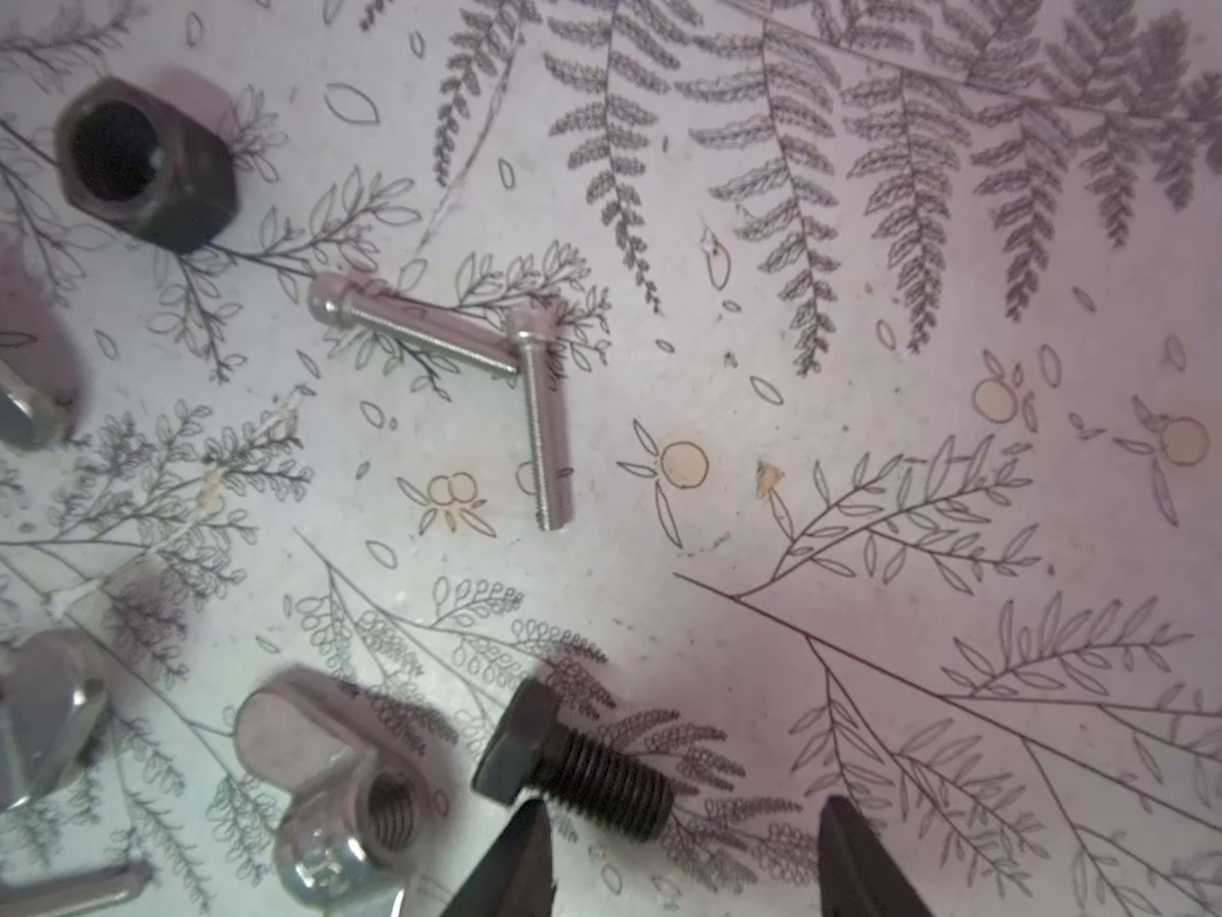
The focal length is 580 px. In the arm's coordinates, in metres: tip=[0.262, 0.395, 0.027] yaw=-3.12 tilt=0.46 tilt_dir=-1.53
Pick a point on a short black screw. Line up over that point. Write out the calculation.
Short black screw: pixel (575, 766)
Where the gripper would land: (690, 796)
Offset right in the picture ≈ -0.020 m
Offset up in the picture ≈ 0.010 m
Picture right, in the arm's axes = (cos(yaw), sin(yaw)) = (cos(-3.12), sin(-3.12)) = (-1.000, -0.022)
Picture up, in the arm's axes = (-sin(yaw), cos(yaw)) = (0.022, -1.000)
Move = offset right · picture right + offset up · picture up = -0.020 · (-1.000, -0.022) + 0.010 · (0.022, -1.000) = (0.020, -0.010) m
New position = tip + move = (0.262, 0.395) + (0.020, -0.010) = (0.282, 0.385) m
Length of the move = √(0.020² + (-0.010)²) = 0.022 m
Lined up before moving (within 0.02 m)? 0.022 ≥ 0.02, so no
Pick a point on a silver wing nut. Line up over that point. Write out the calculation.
Silver wing nut: pixel (342, 807)
Where the gripper would land: (690, 796)
Offset right in the picture ≈ -0.057 m
Offset up in the picture ≈ 0.004 m
Picture right, in the arm's axes = (cos(yaw), sin(yaw)) = (cos(-3.12), sin(-3.12)) = (-1.000, -0.022)
Picture up, in the arm's axes = (-sin(yaw), cos(yaw)) = (0.022, -1.000)
Move = offset right · picture right + offset up · picture up = -0.057 · (-1.000, -0.022) + 0.004 · (0.022, -1.000) = (0.057, -0.003) m
New position = tip + move = (0.262, 0.395) + (0.057, -0.003) = (0.319, 0.392) m
Length of the move = √(0.057² + (-0.003)²) = 0.057 m
Lined up before moving (within 0.02 m)? 0.057 ≥ 0.02, so no
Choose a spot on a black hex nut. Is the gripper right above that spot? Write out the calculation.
Black hex nut: pixel (146, 166)
Where the gripper would land: (690, 796)
Offset right in the picture ≈ -0.098 m
Offset up in the picture ≈ 0.106 m
Picture right, in the arm's axes = (cos(yaw), sin(yaw)) = (cos(-3.12), sin(-3.12)) = (-1.000, -0.022)
Picture up, in the arm's axes = (-sin(yaw), cos(yaw)) = (0.022, -1.000)
Move = offset right · picture right + offset up · picture up = -0.098 · (-1.000, -0.022) + 0.106 · (0.022, -1.000) = (0.100, -0.104) m
New position = tip + move = (0.262, 0.395) + (0.100, -0.104) = (0.362, 0.291) m
Length of the move = √(0.100² + (-0.104)²) = 0.144 m
Lined up (within 0.02 m)? 0.144 ≥ 0.02, so no
